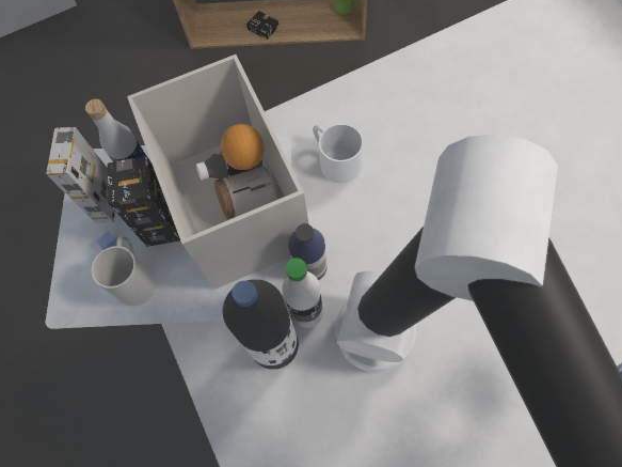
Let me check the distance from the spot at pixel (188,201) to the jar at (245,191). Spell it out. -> One hundred sixty-one millimetres
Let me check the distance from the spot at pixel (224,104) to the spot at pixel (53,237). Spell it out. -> One thousand thirty-seven millimetres
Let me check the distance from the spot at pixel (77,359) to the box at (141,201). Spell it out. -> Nine hundred twenty-five millimetres
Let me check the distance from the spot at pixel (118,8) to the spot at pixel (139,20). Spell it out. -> One hundred sixteen millimetres
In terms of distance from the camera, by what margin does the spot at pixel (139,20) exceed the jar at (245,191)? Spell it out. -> One thousand one hundred forty-four millimetres
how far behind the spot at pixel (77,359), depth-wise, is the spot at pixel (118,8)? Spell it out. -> Five hundred sixty-nine millimetres
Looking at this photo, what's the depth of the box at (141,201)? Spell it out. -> Eight hundred ninety-three millimetres
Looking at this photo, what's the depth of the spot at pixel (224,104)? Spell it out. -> One thousand thirty-two millimetres
